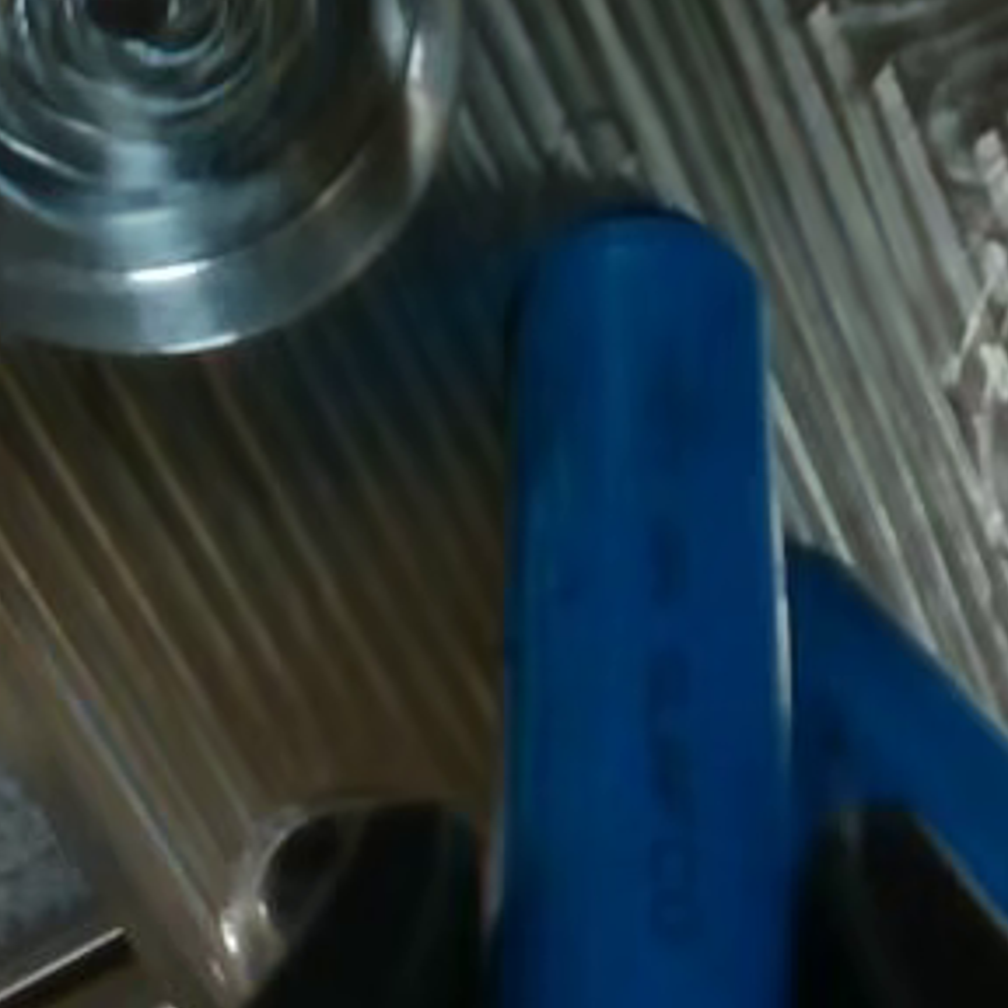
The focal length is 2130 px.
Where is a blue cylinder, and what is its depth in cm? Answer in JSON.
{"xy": [649, 852], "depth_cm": 10.2}
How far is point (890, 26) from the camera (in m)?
0.149
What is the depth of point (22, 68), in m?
0.141
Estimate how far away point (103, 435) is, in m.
0.145
